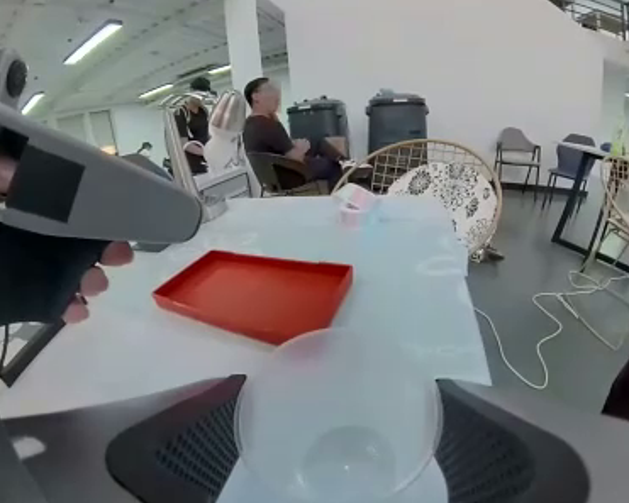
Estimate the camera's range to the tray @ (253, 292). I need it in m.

0.253 m

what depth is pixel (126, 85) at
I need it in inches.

166.8 in

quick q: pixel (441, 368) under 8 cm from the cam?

no

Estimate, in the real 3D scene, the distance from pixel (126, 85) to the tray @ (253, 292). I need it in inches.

259.2 in

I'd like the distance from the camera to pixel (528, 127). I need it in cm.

214.8 cm

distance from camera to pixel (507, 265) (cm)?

128.6 cm

